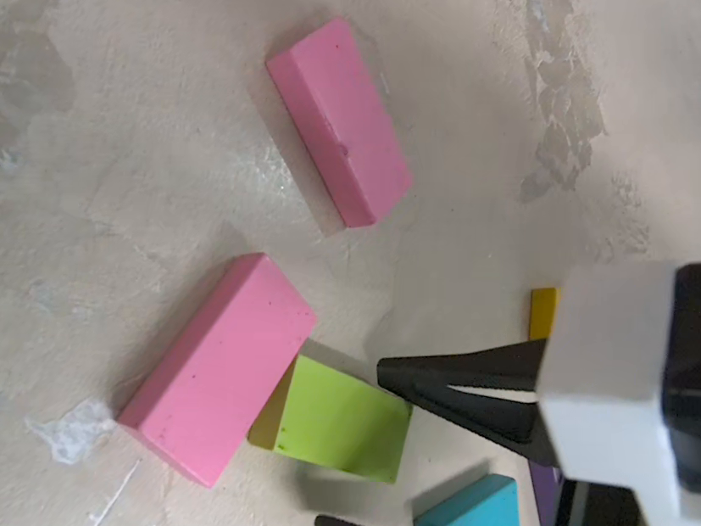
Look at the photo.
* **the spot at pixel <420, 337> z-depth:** 9.1 inches
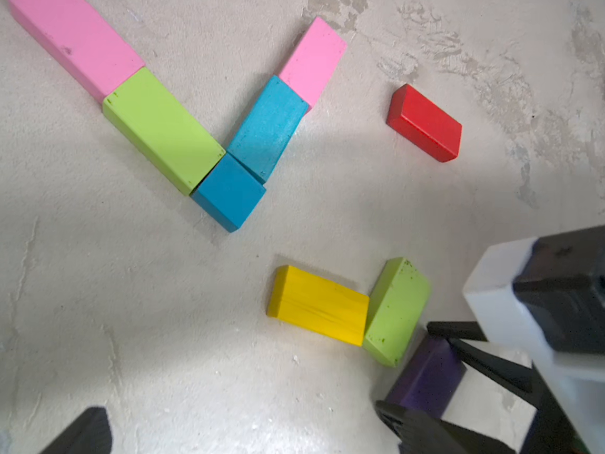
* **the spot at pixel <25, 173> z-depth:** 5.9 inches
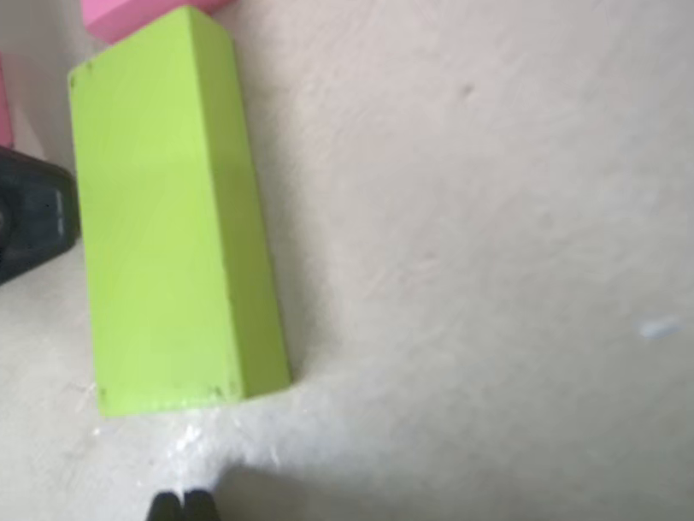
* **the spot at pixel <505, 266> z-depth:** 3.4 inches
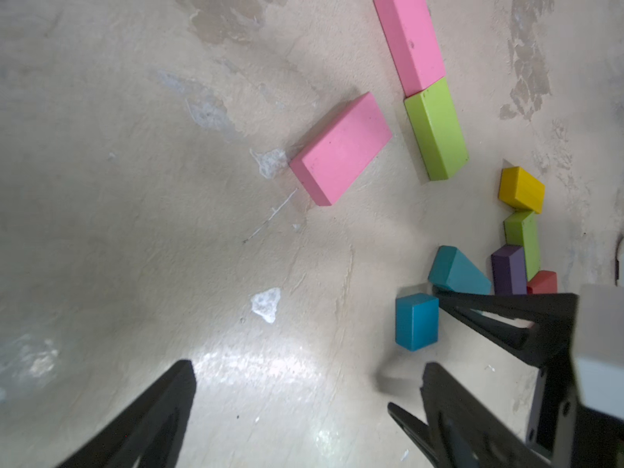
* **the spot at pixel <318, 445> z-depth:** 6.2 inches
